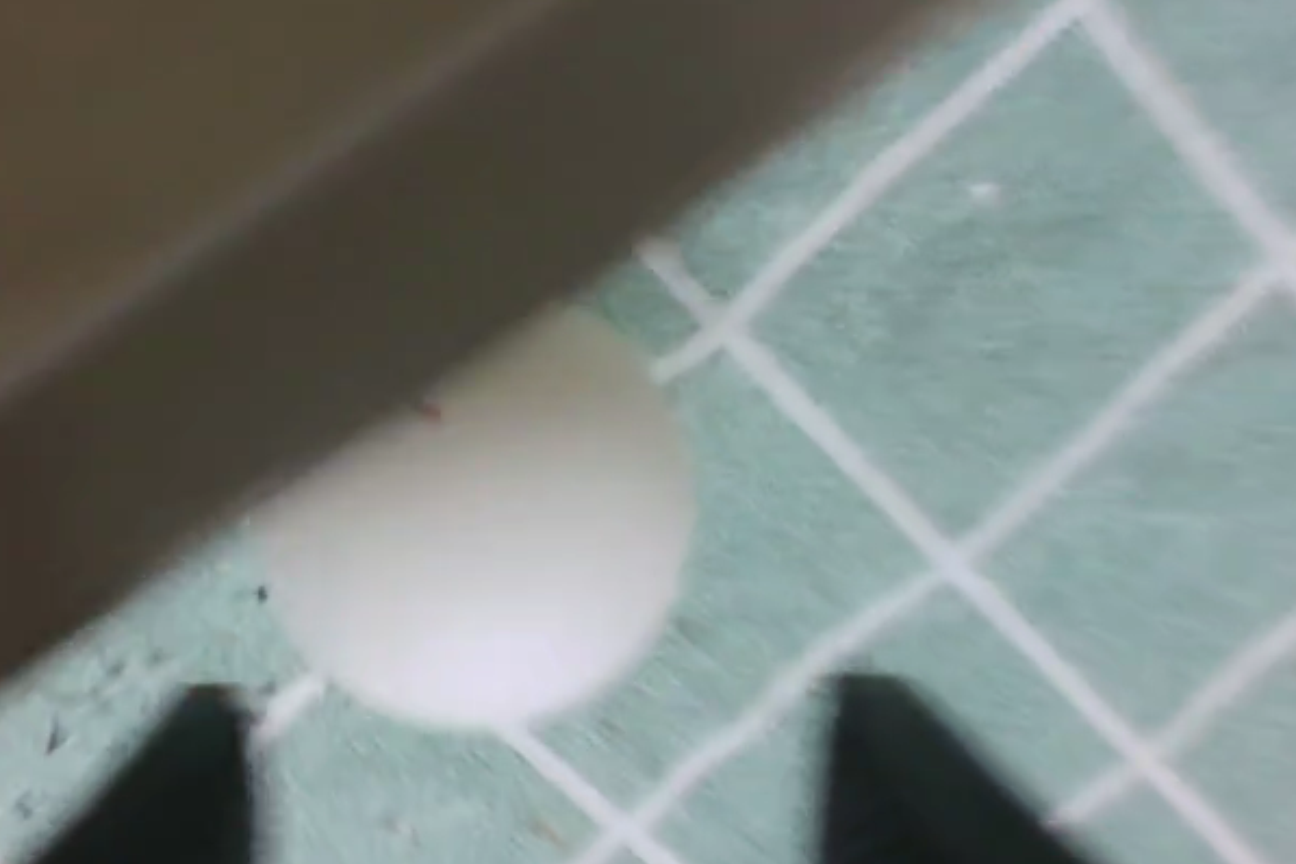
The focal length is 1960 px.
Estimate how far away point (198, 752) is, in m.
0.10
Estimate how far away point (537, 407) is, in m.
0.16
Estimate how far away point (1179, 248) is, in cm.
20.0
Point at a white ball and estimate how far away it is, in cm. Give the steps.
Pixel: (478, 541)
Edges: (322, 672), (678, 431)
Size in the image = sqrt((678 - 322)**2 + (672 - 431)**2) = 430 px
Physical size ~ 3.7 cm
Distance from the camera = focal length * physical size / size in the image = 1960 * 3.7 / 430 = 16.9 cm
